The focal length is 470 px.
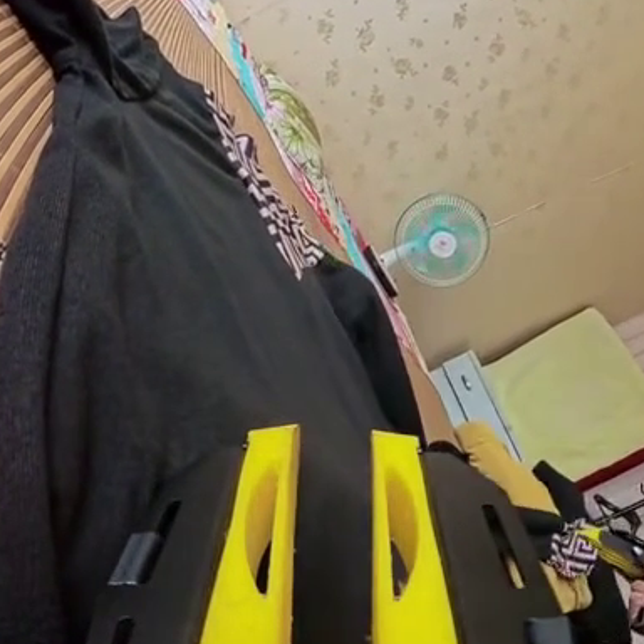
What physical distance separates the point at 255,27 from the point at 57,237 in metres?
1.885

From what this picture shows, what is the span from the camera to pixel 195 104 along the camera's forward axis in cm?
47.7

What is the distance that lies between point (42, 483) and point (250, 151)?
0.560 meters

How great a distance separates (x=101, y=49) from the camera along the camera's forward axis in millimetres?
243

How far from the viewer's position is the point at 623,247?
107.98 inches

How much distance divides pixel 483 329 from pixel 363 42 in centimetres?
188.0

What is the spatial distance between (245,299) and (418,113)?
6.559ft

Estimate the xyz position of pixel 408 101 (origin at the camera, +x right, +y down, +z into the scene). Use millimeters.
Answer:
(357, -971, 1984)

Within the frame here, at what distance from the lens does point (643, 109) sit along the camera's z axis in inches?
83.23

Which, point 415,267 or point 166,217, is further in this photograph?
point 415,267

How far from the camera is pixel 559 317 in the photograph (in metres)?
3.075

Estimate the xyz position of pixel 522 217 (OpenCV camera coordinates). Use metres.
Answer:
(1.076, -0.612, 2.488)

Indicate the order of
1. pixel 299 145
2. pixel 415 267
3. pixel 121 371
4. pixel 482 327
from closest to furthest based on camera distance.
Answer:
pixel 121 371 → pixel 299 145 → pixel 415 267 → pixel 482 327

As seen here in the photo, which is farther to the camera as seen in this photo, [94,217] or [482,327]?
[482,327]

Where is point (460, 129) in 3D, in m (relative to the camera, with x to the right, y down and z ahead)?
(0.618, -0.911, 2.110)

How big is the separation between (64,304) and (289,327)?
23.0 cm

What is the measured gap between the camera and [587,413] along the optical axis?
2.571 meters

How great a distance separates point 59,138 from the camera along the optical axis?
180 mm

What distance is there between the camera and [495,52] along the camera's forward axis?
1876 millimetres

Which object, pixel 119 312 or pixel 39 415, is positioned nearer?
pixel 39 415

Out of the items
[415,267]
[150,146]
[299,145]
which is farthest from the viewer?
[415,267]

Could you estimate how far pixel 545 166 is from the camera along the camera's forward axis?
2.301 metres

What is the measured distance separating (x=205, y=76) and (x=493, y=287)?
240.3 cm
